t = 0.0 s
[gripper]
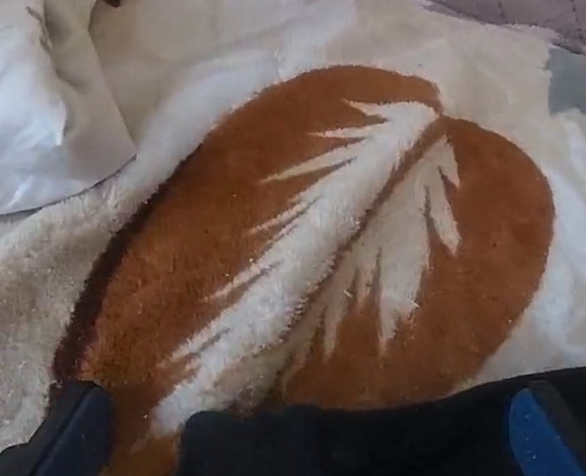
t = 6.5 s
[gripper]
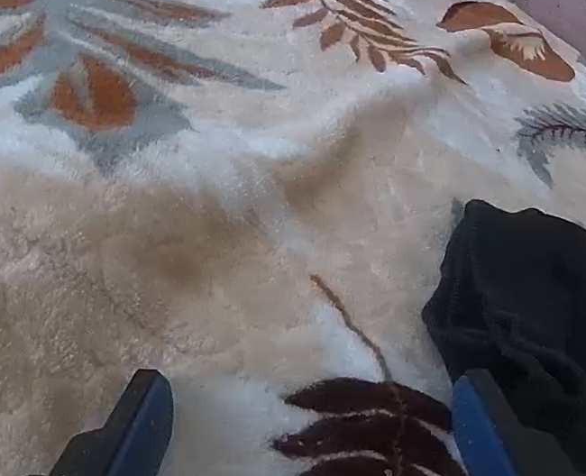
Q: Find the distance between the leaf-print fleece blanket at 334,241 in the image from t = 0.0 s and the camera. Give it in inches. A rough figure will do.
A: 5
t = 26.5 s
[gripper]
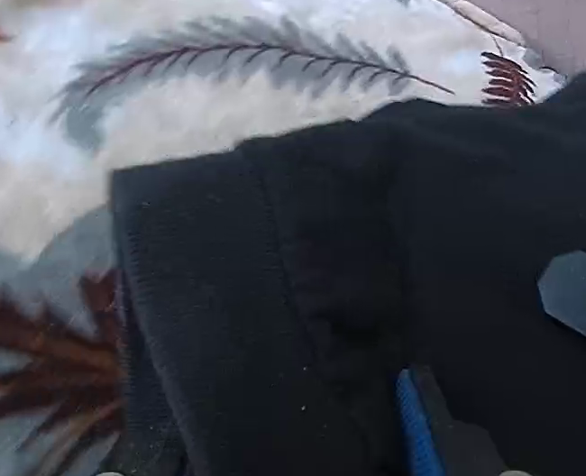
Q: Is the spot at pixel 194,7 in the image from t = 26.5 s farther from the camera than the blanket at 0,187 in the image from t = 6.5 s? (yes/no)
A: yes
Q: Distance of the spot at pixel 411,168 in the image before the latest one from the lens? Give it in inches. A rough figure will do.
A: 9
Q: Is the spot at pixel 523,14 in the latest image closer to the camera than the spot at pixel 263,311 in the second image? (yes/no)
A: no
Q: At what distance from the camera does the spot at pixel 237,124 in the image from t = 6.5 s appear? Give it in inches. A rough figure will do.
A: 7
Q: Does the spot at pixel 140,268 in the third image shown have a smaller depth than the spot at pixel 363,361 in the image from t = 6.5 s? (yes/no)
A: yes
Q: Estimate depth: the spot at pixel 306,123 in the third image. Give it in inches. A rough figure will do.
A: 11
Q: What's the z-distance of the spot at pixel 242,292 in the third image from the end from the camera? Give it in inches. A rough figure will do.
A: 5
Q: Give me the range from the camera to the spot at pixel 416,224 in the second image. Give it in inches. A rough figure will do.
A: 8
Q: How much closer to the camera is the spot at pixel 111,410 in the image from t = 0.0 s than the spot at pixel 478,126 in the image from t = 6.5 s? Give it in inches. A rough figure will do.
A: 7
